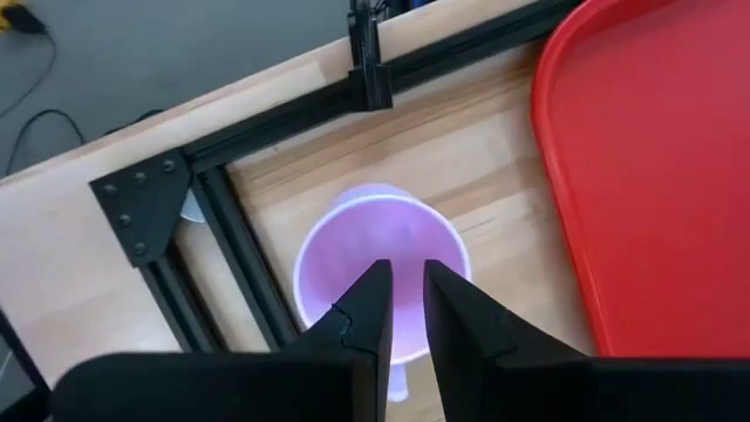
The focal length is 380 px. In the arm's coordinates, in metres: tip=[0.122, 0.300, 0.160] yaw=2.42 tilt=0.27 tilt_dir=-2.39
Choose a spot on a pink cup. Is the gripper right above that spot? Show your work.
Pink cup: at (379, 224)
Spot straight below the gripper: (387, 224)
Error right in the image ≈ -0.006 m
Error up in the image ≈ 0.000 m
Image right, in the arm's axes = (cos(yaw), sin(yaw)) = (cos(2.42), sin(2.42)) = (-0.751, 0.661)
Image up, in the arm's axes = (-sin(yaw), cos(yaw)) = (-0.661, -0.751)
Move = error right · image right + error up · image up = -0.006 · (-0.751, 0.661) + 0.000 · (-0.661, -0.751) = (0.005, -0.004) m
New position = tip + move = (0.122, 0.300) + (0.005, -0.004) = (0.127, 0.296) m
Length of the move = √(0.005² + (-0.004)²) = 0.006 m
Lined up (within 0.02 m)? 0.006 < 0.02, so yes
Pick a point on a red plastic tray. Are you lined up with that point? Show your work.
Red plastic tray: at (641, 107)
Spot straight below the gripper: (387, 224)
Error right in the image ≈ 0.182 m
Error up in the image ≈ 0.082 m
Image right, in the arm's axes = (cos(yaw), sin(yaw)) = (cos(2.42), sin(2.42)) = (-0.751, 0.661)
Image up, in the arm's axes = (-sin(yaw), cos(yaw)) = (-0.661, -0.751)
Move = error right · image right + error up · image up = 0.182 · (-0.751, 0.661) + 0.082 · (-0.661, -0.751) = (-0.191, 0.059) m
New position = tip + move = (0.122, 0.300) + (-0.191, 0.059) = (-0.069, 0.359) m
Length of the move = √((-0.191)² + 0.059²) = 0.200 m
Lined up (within 0.02 m)? 0.200 ≥ 0.02, so no
